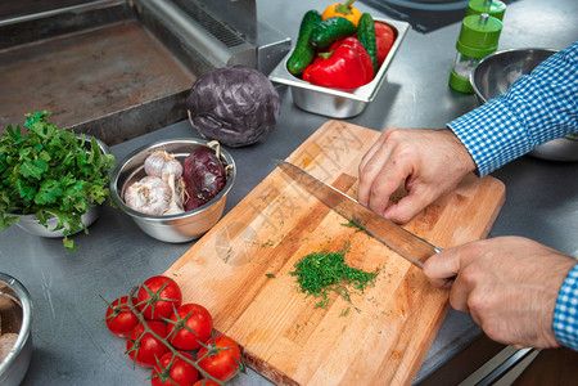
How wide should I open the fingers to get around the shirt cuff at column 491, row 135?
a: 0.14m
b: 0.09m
b
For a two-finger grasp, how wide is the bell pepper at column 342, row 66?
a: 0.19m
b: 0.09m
b
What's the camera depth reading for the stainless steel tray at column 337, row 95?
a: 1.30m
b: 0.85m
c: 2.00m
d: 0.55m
b
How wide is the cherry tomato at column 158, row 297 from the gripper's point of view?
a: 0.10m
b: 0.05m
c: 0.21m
b
